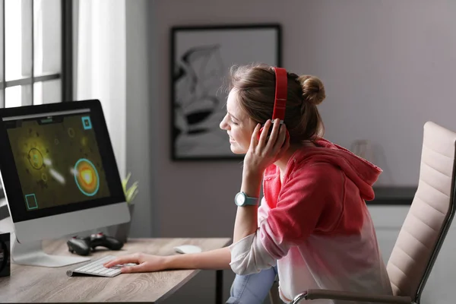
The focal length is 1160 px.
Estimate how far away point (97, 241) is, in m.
4.07
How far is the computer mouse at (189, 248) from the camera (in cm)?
407.1
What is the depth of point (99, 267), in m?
3.64
